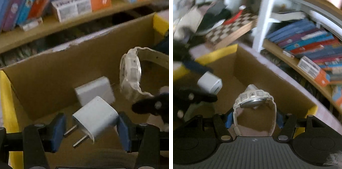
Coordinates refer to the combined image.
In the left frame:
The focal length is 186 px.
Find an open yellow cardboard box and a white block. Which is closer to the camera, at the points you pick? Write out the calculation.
Open yellow cardboard box: at (6, 99), depth: about 18.3 cm
White block: at (94, 90), depth: about 27.1 cm
Compare the depths: 18.3 < 27.1
Closer to the camera: open yellow cardboard box
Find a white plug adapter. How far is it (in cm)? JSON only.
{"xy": [95, 119], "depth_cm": 13.7}
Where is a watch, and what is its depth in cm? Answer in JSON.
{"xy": [130, 74], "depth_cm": 17.9}
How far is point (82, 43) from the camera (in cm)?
24.1
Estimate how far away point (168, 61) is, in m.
0.197
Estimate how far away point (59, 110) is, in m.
0.302
